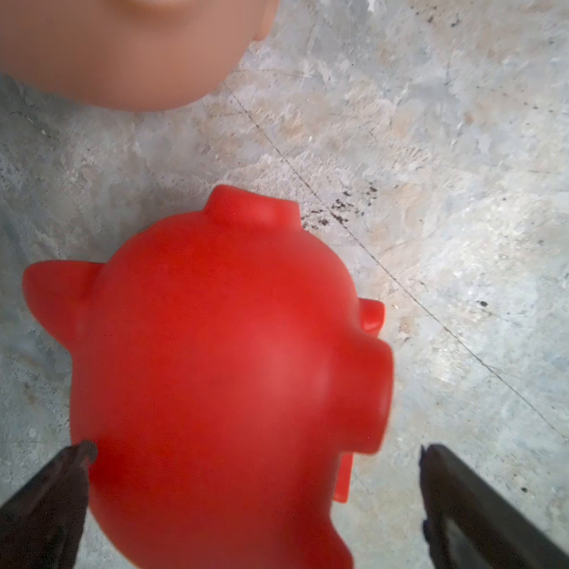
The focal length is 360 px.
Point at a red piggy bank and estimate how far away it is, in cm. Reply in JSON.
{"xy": [233, 384], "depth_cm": 8.7}
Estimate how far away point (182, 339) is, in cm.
9.0
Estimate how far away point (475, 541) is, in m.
0.072
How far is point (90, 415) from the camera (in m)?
0.097
